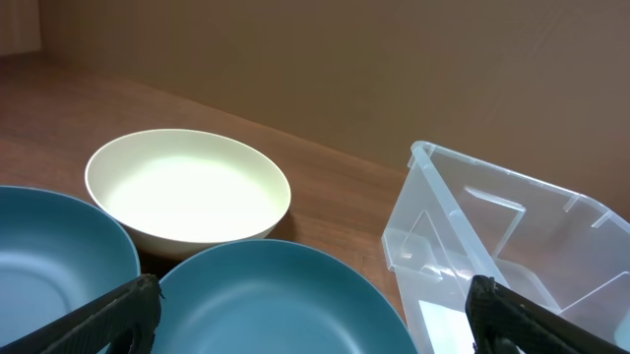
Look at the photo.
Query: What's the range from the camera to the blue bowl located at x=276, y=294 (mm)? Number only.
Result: 291
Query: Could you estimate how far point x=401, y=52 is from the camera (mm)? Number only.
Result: 529
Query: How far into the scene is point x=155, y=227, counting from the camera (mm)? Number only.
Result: 323
